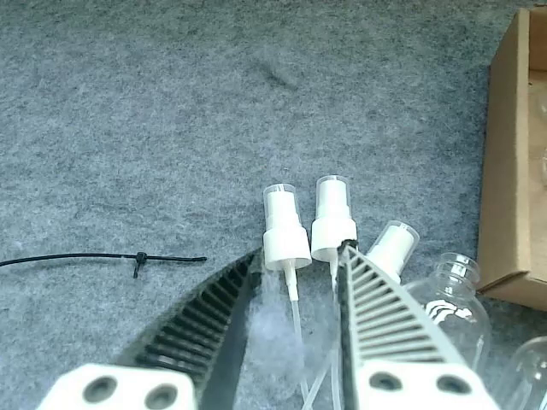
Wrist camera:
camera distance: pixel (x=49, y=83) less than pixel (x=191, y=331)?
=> No
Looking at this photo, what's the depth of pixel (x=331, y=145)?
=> 225 mm
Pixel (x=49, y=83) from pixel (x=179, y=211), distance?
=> 135 mm
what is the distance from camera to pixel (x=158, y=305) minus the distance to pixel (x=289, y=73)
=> -54 mm
